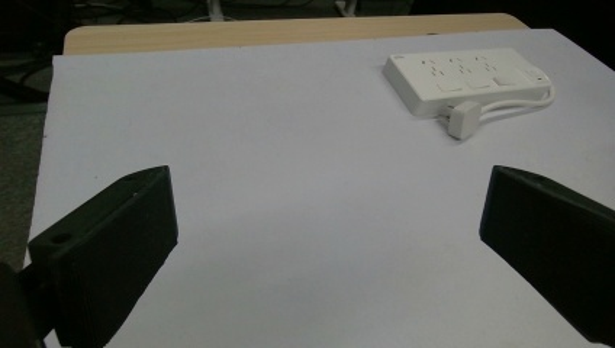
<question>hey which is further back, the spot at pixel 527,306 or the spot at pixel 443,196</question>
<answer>The spot at pixel 443,196.</answer>
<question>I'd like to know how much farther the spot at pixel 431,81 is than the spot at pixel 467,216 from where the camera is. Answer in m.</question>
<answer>0.080 m.</answer>
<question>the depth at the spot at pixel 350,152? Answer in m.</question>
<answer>0.317 m.</answer>
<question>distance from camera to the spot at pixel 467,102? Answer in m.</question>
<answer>0.347 m.</answer>
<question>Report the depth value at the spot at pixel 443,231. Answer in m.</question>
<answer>0.278 m.</answer>
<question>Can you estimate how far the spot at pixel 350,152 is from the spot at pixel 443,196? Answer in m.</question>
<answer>0.099 m.</answer>
